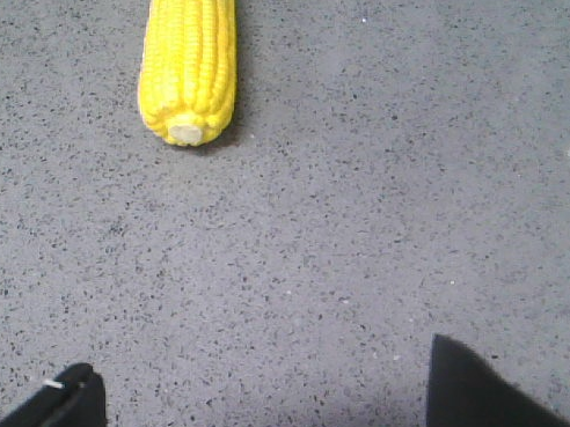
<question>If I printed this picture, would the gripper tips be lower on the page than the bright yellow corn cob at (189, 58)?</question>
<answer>Yes.</answer>
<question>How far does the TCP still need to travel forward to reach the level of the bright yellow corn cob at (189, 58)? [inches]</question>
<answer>8.3 in.</answer>
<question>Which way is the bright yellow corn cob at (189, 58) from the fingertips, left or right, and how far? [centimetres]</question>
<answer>Should be 4.1 cm to the left.</answer>
